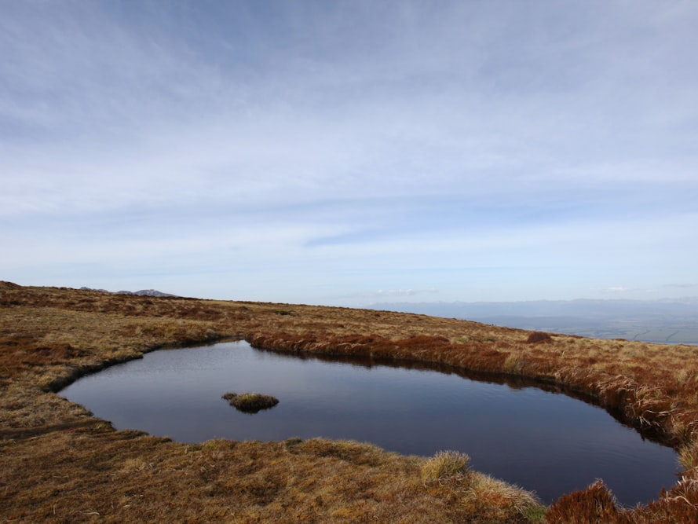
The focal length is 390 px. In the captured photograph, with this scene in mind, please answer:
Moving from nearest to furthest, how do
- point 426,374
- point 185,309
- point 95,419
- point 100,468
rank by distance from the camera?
point 100,468 → point 95,419 → point 426,374 → point 185,309

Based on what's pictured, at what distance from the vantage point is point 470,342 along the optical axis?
45.6 metres

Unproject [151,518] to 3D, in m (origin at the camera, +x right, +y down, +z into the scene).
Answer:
(-4.90, 6.40, 9.53)

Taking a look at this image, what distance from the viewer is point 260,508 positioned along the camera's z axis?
10191 millimetres

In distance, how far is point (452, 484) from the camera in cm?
1189

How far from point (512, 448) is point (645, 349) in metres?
34.6

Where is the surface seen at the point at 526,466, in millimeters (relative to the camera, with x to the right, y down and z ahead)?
(6731, 7791, 14879)

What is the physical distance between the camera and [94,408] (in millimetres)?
21497

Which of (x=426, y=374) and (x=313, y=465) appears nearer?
(x=313, y=465)

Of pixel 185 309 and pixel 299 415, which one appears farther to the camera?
pixel 185 309

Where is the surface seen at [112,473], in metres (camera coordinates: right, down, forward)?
(-7.64, 6.84, 12.37)

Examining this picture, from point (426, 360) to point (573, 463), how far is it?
76.9 ft

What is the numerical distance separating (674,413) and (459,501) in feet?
50.6

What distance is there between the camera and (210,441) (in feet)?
52.7

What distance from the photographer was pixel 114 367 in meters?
33.1

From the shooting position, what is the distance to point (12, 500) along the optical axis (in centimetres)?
1026

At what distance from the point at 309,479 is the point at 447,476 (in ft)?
14.2

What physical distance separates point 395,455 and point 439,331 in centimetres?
4703

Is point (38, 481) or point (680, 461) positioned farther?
point (680, 461)

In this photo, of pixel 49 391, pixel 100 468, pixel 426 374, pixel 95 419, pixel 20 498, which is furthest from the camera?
pixel 426 374

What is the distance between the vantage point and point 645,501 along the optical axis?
40.5 feet

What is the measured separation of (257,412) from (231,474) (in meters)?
9.31

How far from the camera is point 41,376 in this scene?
25.4m
